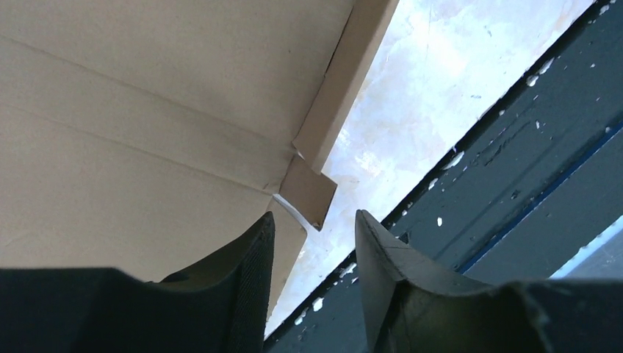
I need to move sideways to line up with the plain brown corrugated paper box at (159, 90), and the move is 7.8 cm left.
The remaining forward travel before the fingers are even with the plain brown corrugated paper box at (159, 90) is 5.1 cm.
